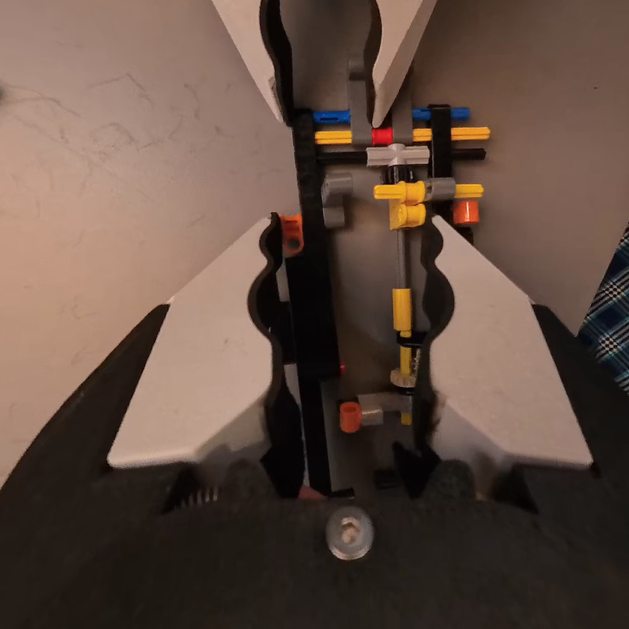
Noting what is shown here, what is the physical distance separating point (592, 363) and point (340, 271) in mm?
98

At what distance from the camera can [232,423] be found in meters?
0.071

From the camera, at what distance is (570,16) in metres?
0.142

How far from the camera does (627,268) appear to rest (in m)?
0.194

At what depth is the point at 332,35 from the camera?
0.142 metres

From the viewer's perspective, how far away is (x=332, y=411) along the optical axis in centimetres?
16.6

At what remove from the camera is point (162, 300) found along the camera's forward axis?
0.157 metres

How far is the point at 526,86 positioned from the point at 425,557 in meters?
0.177

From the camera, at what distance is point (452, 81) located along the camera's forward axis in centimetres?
14.6

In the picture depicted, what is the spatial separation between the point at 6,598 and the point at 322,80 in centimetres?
15.9

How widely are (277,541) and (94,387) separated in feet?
0.153

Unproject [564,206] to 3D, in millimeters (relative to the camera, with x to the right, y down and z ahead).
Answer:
(110, -48, 156)

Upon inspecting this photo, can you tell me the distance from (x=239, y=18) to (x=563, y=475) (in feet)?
0.446

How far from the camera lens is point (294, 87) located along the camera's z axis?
0.144 metres

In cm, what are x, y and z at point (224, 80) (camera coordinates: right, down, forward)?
(-3.4, -9.1, 14.4)

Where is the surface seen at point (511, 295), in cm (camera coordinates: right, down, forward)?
(4.8, -0.5, 9.0)

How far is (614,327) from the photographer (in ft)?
0.655
